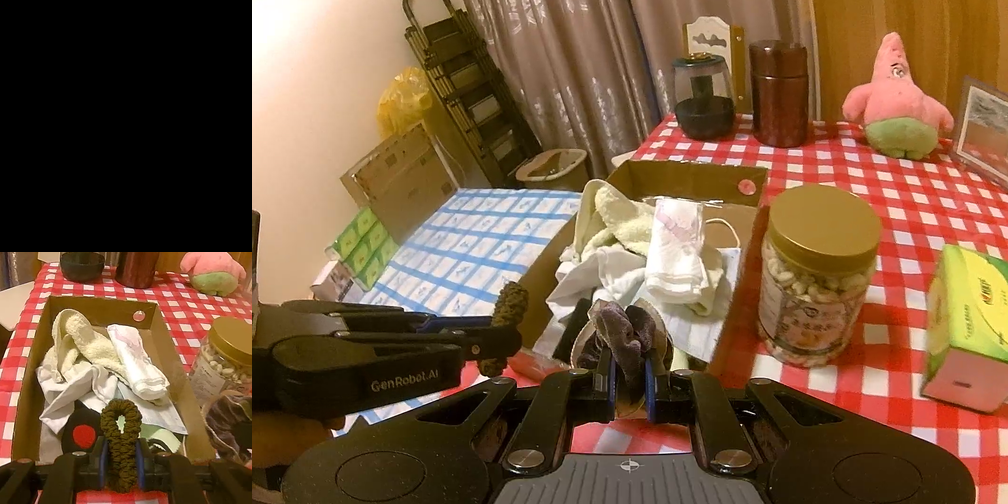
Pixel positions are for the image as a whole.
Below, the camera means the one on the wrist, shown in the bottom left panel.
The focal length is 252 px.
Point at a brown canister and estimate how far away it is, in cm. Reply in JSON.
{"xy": [139, 256], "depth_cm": 60.2}
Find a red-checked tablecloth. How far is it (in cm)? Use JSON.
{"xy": [197, 310], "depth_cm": 61.4}
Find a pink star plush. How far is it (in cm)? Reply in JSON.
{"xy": [214, 259], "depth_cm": 62.3}
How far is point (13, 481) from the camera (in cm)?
7.8
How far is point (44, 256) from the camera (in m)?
1.23
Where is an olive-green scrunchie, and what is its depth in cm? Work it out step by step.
Pixel: (121, 434)
Endpoints: (116, 491), (122, 399)
Size in the image = √((122 − 116)² + (491 − 399)²) = 92 px
Real size ≈ 6.1 cm
Distance = focal length × real size / size in the image = 252 × 6.1 / 92 = 16.7 cm
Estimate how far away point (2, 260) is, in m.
1.41
